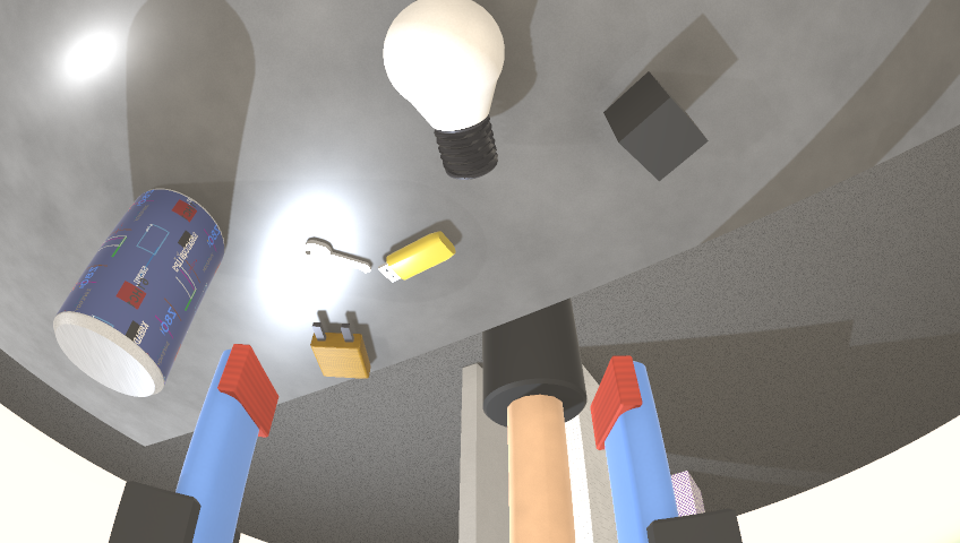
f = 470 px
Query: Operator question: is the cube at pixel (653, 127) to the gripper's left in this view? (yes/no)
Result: no
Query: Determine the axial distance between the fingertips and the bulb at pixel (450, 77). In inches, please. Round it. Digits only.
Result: 4
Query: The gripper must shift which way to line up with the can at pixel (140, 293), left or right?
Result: left
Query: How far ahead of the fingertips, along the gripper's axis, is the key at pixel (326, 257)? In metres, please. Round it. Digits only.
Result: 0.14
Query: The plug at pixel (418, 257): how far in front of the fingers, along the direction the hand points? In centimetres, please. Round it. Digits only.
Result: 14
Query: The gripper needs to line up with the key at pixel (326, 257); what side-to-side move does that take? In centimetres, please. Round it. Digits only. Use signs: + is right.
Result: -8
